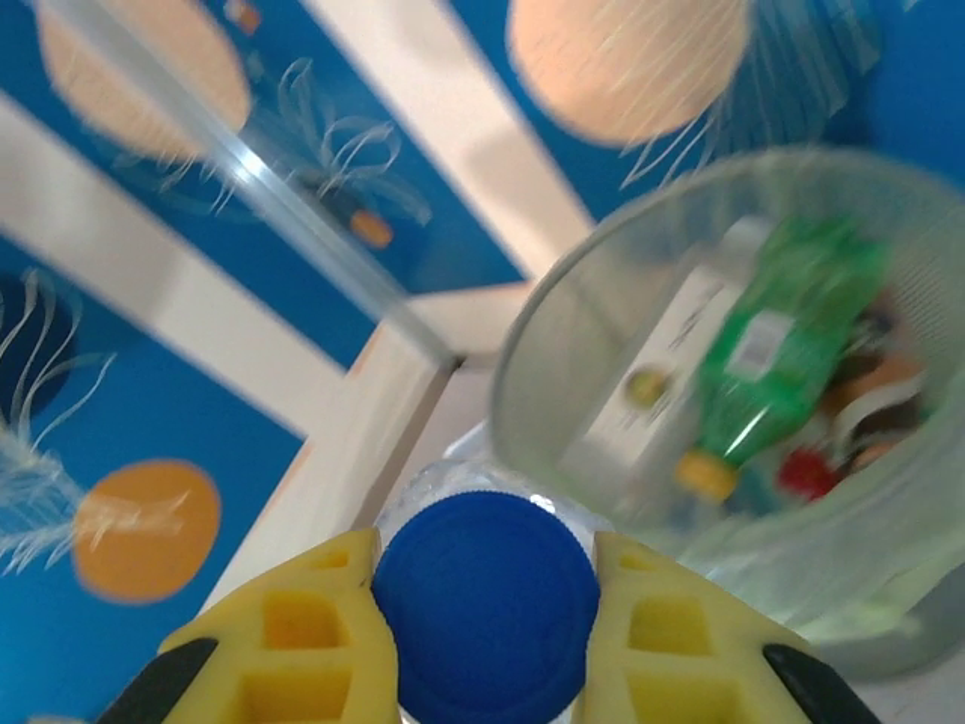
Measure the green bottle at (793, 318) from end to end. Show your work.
Real size ≈ 17.3 cm
Opposite edges: (699, 493), (847, 220)
Size in the image = √((847 − 699)² + (493 − 220)²) = 311 px
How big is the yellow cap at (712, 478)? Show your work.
Real size ≈ 3.0 cm
Opposite edges: (679, 462), (733, 488)
Size in the image = √((733 − 679)² + (488 − 462)²) = 60 px
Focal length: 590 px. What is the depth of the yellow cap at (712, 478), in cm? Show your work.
Depth = focal length × real size ÷ size in the image = 590 × 3.0 ÷ 60 = 29.5 cm
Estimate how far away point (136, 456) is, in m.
0.672
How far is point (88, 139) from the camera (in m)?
0.635
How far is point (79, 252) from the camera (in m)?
0.631
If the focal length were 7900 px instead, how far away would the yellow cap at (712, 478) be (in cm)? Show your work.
Depth = focal length × real size ÷ size in the image = 7900 × 3.0 ÷ 60 = 395.0 cm
